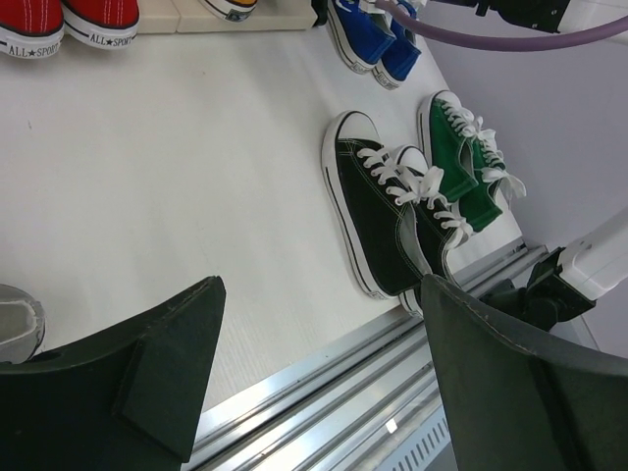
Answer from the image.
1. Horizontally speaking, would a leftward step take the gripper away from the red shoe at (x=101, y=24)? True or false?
false
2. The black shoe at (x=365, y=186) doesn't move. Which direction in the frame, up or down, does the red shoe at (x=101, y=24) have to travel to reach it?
down
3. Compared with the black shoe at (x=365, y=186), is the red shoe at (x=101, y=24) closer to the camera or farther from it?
closer
